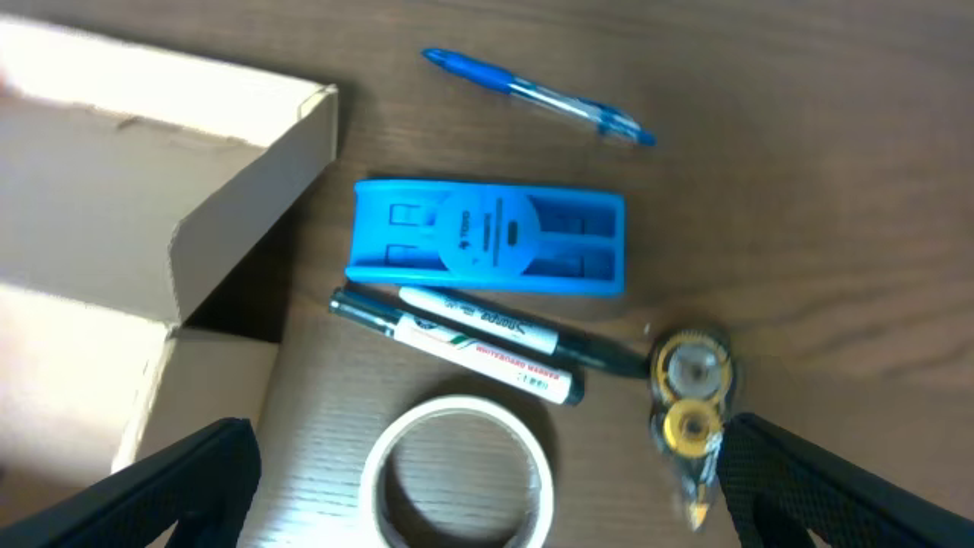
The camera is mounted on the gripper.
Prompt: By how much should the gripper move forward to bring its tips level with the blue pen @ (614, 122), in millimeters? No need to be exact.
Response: That'd be 222 mm.

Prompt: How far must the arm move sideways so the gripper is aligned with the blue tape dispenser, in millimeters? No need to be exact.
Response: It's 18 mm left.

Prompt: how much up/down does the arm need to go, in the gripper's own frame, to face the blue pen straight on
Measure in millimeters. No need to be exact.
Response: Move 32 mm up.

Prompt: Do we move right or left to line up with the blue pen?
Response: right

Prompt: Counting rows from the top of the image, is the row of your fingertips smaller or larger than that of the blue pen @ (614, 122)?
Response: The row number is larger for the fingertips.

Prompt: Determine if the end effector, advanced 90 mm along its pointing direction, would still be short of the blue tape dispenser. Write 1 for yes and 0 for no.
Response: 1

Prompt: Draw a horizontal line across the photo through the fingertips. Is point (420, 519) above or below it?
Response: Point (420, 519) appears below the fingertips in the photo.

